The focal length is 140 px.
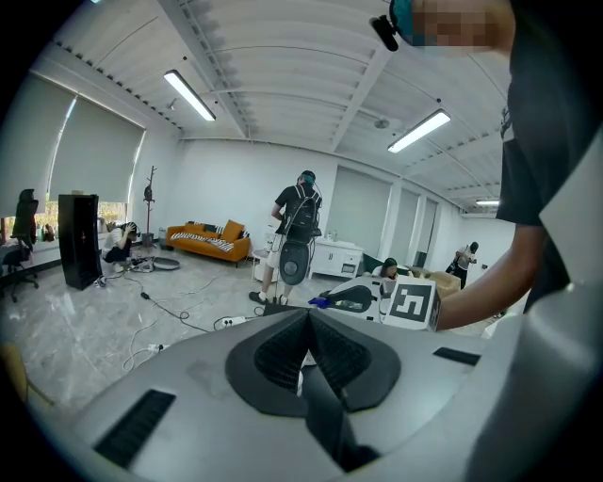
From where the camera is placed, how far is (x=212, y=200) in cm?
292.7

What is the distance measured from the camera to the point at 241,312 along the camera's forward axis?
4.691 ft

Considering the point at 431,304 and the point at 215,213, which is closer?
the point at 431,304

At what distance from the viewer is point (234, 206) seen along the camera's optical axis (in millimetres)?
2999

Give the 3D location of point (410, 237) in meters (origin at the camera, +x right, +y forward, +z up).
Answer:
(2.989, 3.514, 0.085)

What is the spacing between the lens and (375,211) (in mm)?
3338

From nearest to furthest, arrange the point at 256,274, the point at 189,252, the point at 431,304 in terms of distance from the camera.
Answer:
the point at 431,304 < the point at 256,274 < the point at 189,252

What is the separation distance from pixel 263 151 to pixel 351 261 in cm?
317.0

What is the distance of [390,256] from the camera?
351.6 cm

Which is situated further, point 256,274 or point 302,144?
point 302,144

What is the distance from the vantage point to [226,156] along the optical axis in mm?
2825

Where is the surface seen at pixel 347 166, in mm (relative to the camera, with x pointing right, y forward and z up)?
(997, 3075, 1769)

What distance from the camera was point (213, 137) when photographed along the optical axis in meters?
2.58

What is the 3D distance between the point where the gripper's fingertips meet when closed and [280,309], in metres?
0.45

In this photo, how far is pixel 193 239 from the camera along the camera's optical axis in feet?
8.09

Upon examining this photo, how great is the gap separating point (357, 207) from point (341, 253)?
126.6 cm

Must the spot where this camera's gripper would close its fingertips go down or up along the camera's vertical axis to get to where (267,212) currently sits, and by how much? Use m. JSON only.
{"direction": "up", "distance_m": 0.687}

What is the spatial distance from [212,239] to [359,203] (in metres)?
3.43

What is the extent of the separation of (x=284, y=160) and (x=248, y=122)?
3.687ft

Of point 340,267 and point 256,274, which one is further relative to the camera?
point 340,267

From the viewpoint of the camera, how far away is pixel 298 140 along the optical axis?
2790mm

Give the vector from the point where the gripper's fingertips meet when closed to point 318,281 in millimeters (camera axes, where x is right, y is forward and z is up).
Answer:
(268, 2649, -750)

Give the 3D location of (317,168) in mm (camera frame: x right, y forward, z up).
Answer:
(296, 3044, 1643)

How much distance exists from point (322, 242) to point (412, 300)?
8.689 feet

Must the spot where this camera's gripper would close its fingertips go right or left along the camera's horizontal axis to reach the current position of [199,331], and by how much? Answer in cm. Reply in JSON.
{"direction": "left", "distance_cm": 95.7}

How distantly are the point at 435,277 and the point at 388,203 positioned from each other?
210.8cm

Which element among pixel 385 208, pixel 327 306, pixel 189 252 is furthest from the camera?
pixel 385 208
